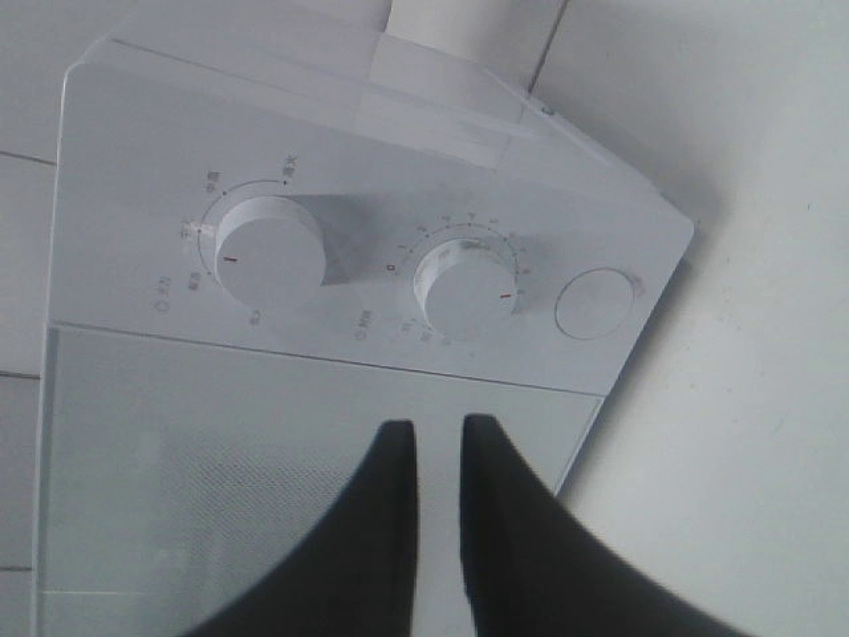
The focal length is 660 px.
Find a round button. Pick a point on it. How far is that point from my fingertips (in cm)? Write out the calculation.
Where the fingertips would meet: pixel (426, 466), depth ≈ 12.0 cm
Round button: pixel (593, 304), depth ≈ 28.0 cm
Ahead = object depth − fingertip depth = 28.0 − 12.0 = 16.0 cm
Right of the fingertips ≈ 7.1 cm
Down from the fingertips ≈ -2.7 cm
Distance = √(ahead² + right² + down²) = √(16.0² + 7.1² + (-2.7)²) = 17.7 cm
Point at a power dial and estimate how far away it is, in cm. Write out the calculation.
Location: (464, 282)
Opposite edges: (439, 244), (490, 330)
Size in pixels = √((490 − 439)² + (330 − 244)²) = 100 px
True size ≈ 3.9 cm
Depth = focal length × true size / size in pixels = 660 × 3.9 / 100 = 25.7 cm
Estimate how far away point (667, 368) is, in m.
0.291
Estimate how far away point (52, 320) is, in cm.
23.7
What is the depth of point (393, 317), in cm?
26.4
